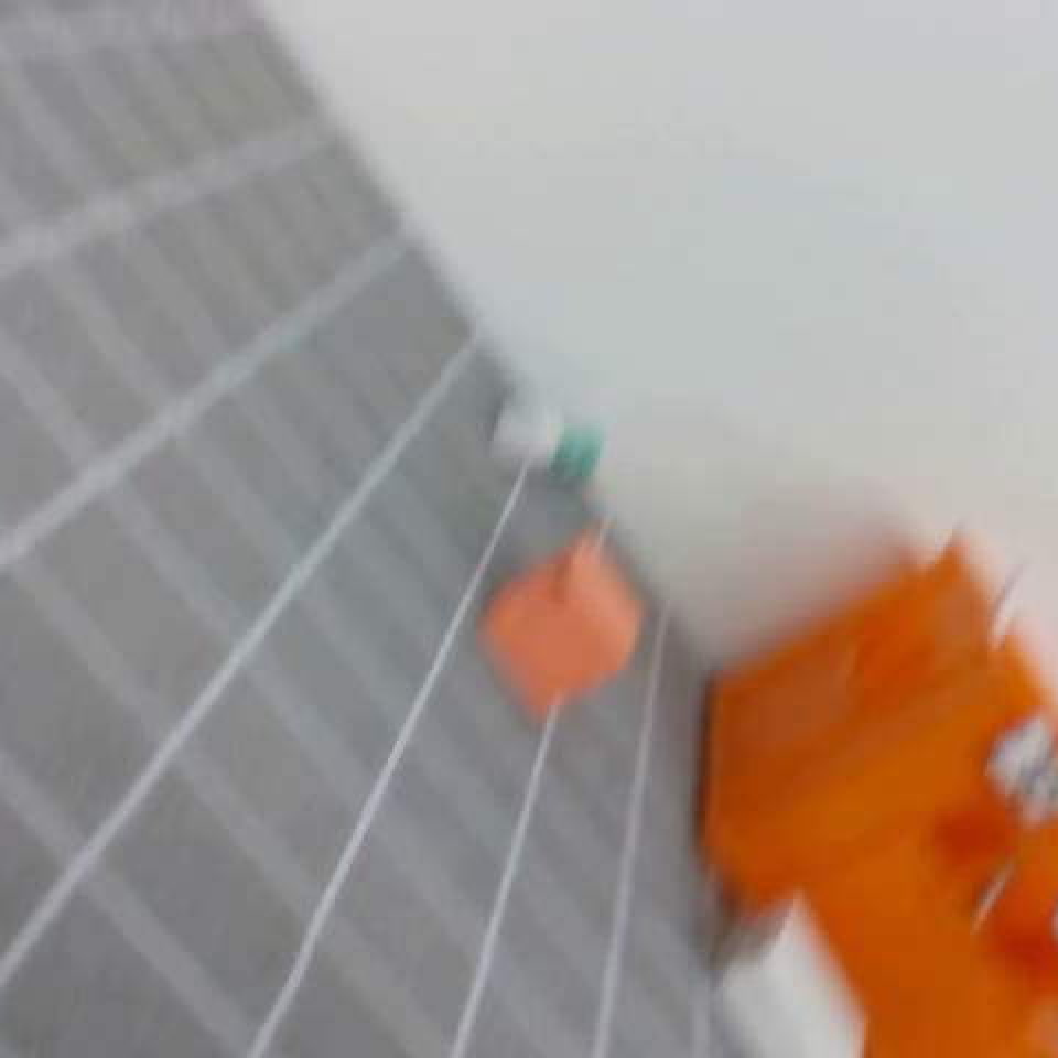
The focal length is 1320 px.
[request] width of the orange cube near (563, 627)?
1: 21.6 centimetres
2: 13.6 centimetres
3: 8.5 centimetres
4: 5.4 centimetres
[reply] 4
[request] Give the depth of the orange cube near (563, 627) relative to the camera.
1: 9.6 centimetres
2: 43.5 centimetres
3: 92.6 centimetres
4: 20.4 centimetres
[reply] 2
